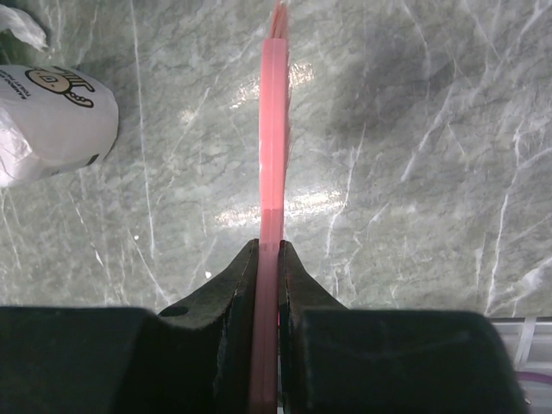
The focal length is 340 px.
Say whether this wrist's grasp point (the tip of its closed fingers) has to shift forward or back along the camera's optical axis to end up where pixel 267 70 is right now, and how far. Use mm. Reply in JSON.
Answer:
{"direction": "back", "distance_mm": 19}

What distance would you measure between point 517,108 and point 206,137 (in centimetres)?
26.4

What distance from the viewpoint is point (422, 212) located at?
0.29m

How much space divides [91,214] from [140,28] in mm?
242

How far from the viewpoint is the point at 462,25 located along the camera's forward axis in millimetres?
236

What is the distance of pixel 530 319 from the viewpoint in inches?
11.21

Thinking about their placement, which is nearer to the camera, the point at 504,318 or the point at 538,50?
the point at 538,50

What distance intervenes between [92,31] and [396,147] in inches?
12.86

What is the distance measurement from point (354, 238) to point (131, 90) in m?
0.28

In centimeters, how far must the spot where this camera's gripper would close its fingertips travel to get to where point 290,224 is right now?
18.9

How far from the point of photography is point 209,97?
32.5 cm

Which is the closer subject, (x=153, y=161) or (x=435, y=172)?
(x=435, y=172)

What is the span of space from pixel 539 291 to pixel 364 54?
0.785ft

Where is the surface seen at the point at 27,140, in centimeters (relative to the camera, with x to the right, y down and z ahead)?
(-21.4, -5.4, 28.1)

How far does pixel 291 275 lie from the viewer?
9.9 cm

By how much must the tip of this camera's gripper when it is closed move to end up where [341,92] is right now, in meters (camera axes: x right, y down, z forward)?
(0.055, -0.111, 0.131)

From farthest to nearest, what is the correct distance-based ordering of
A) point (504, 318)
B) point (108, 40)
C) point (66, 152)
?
point (108, 40)
point (66, 152)
point (504, 318)

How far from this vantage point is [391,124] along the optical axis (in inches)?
10.81

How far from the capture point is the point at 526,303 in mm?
282

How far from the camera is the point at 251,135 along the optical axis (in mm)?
322

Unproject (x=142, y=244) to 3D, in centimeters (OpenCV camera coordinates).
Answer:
(-17.5, 4.9, 42.4)

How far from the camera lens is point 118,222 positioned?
0.43 meters

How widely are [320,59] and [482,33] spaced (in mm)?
117

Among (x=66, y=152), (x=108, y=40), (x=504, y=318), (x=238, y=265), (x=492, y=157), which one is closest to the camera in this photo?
(x=238, y=265)

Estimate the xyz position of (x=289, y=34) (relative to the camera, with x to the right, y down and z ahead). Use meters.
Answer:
(0.006, -0.142, 0.279)

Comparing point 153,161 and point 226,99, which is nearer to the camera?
point 226,99

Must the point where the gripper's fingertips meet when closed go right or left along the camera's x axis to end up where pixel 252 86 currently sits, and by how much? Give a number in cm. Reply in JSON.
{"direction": "left", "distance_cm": 2.2}
